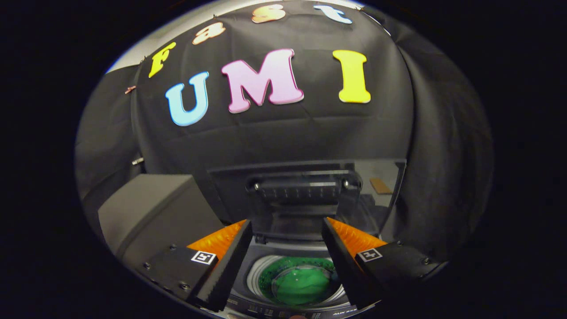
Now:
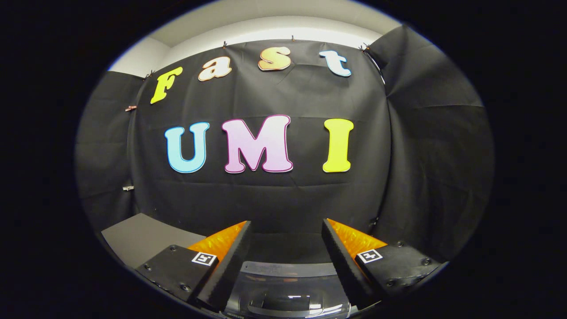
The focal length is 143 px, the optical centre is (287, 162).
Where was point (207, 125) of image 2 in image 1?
[206, 74]
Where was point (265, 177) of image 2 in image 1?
[273, 112]
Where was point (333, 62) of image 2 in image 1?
[331, 13]
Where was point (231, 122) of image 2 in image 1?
[230, 65]
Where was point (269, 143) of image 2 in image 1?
[274, 74]
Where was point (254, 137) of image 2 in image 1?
[256, 72]
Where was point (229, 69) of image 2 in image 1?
[223, 29]
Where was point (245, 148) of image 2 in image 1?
[248, 84]
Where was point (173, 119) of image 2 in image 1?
[172, 80]
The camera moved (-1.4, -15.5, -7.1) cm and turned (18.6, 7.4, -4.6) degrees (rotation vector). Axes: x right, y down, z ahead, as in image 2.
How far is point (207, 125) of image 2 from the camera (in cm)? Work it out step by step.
Match in image 1: (206, 74)
Lens distortion: too large to triangulate
Depth ~ 68.1 cm
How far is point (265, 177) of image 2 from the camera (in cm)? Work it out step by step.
Match in image 1: (273, 112)
Lens distortion: too large to triangulate
Depth ~ 72.4 cm
